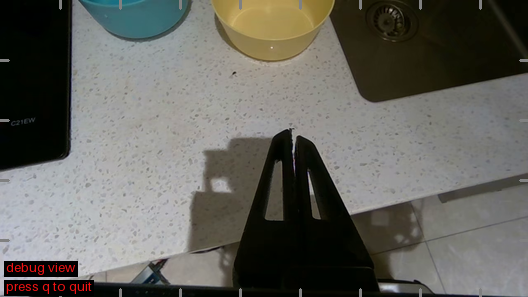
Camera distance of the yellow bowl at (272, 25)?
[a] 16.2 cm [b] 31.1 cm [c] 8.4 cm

[b] 31.1 cm

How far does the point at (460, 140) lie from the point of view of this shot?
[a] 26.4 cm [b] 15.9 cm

[a] 26.4 cm

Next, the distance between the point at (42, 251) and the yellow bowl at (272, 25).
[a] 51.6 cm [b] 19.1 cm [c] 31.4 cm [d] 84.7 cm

[c] 31.4 cm

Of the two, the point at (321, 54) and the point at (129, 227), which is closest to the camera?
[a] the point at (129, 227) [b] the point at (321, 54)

[a] the point at (129, 227)

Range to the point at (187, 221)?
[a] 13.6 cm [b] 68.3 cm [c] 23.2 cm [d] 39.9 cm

[c] 23.2 cm

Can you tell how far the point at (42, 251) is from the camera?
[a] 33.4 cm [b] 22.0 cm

[b] 22.0 cm

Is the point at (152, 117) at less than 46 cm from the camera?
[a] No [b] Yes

[b] Yes

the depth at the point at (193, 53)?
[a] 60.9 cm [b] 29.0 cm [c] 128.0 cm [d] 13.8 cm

[b] 29.0 cm

